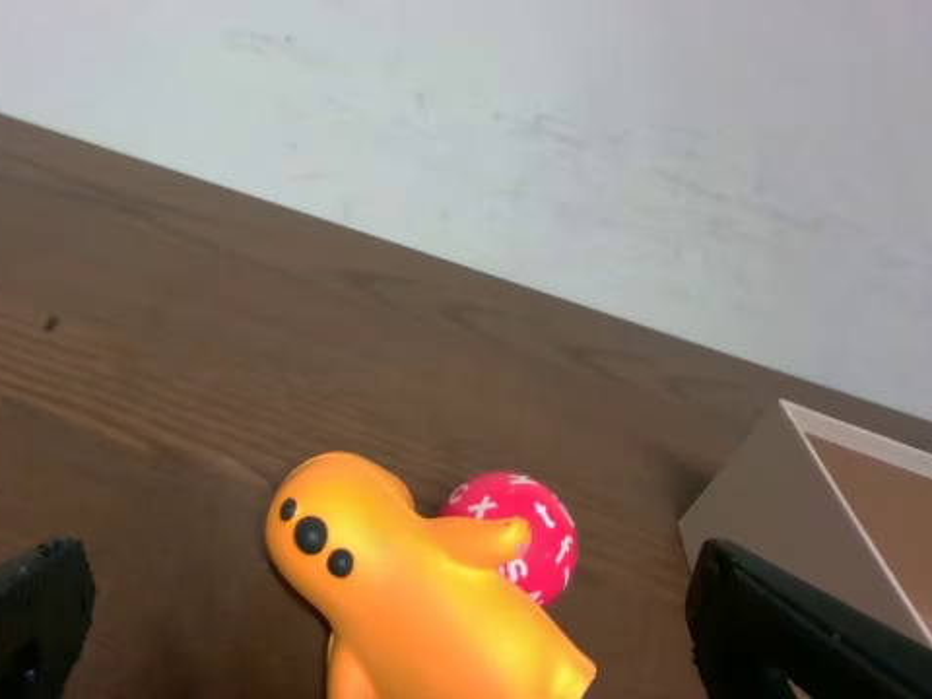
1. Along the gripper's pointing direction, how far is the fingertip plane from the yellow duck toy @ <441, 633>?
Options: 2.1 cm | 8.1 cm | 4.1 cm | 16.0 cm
8.1 cm
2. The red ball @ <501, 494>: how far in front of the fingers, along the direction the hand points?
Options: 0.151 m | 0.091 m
0.151 m
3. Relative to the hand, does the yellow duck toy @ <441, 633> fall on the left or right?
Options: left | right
right
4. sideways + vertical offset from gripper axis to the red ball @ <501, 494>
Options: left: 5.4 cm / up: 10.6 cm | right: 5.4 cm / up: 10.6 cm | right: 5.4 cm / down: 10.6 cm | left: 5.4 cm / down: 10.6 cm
right: 5.4 cm / down: 10.6 cm
